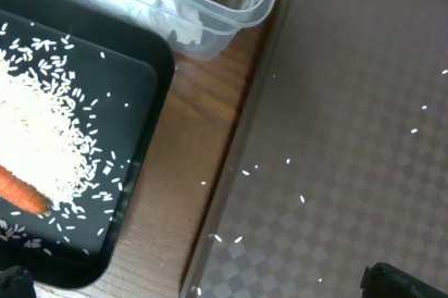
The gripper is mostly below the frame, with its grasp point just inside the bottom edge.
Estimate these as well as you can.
Input: Does the black tray at <132, 73> lie left or right of the jaws? Tell me briefly.
Output: Hmm, left.
Input: In the wrist-mounted camera's picture, how far above or below the tool's aim does the black tray at <132, 73> appear? Answer in a sentence.
Output: It's 0.009 meters up.
Input: How far must the jaws travel forward to reach the level of the black tray at <132, 73>? Tell me briefly.
Output: 0.217 meters.
